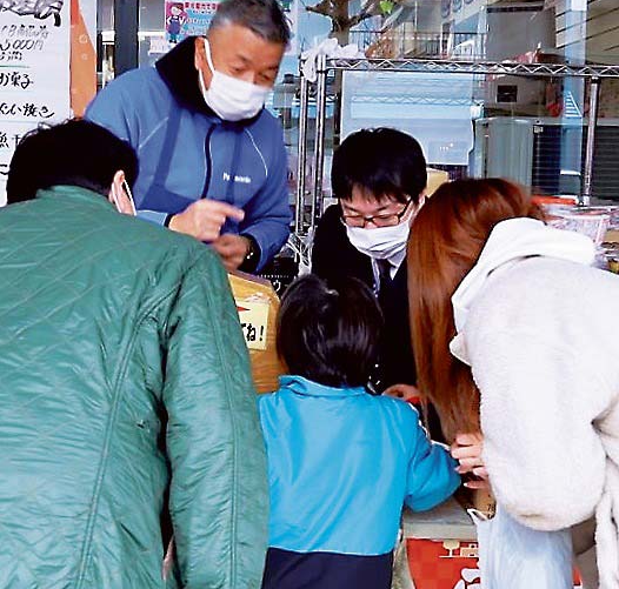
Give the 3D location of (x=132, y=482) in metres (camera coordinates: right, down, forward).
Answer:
(-0.22, 0.23, 1.49)

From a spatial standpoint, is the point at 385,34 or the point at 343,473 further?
the point at 385,34

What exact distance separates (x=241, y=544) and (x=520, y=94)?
534cm

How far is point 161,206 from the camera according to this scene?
312 centimetres

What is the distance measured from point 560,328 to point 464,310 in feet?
0.76

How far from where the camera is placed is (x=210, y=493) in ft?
5.02

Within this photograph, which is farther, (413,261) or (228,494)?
(413,261)

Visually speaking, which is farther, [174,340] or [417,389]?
[417,389]

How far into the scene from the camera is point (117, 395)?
149 cm

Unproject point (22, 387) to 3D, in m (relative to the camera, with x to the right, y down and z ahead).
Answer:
(-0.34, 0.11, 1.46)

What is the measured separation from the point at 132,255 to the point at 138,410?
20cm

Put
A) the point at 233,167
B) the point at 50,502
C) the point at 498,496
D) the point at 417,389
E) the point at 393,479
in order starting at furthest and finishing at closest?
the point at 233,167 > the point at 417,389 > the point at 393,479 > the point at 498,496 > the point at 50,502

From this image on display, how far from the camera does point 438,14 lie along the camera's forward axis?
6.47 meters

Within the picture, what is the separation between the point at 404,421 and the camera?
81.5 inches

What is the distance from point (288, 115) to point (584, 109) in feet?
4.70

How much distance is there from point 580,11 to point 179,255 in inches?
240

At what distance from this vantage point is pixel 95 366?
1488mm

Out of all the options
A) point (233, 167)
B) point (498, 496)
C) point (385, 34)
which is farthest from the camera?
point (385, 34)

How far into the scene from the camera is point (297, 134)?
5.70 m

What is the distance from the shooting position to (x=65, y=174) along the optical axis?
1.66 metres

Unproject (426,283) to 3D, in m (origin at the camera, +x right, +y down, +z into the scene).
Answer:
(0.18, -0.02, 1.95)

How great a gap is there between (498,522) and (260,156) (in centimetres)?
160

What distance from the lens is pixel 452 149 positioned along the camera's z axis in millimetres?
6015
